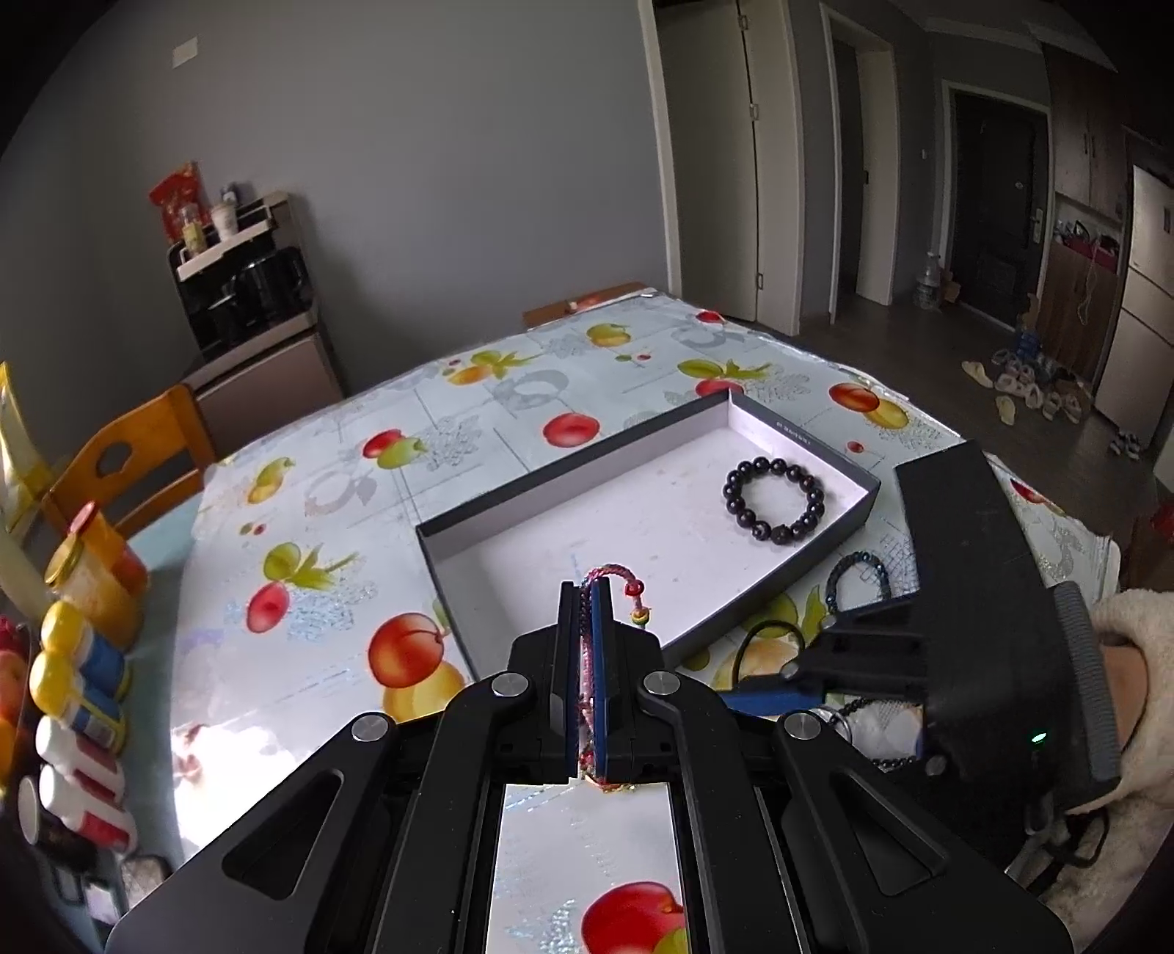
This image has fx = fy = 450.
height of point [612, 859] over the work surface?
Approx. 0.0in
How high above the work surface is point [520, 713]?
Approx. 6.6in
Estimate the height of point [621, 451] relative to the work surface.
Approx. 1.0in
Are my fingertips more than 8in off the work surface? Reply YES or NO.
NO
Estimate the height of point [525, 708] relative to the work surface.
Approx. 6.6in
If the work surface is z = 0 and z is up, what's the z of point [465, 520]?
Approx. 1.1in
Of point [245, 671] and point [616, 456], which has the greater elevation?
Point [616, 456]
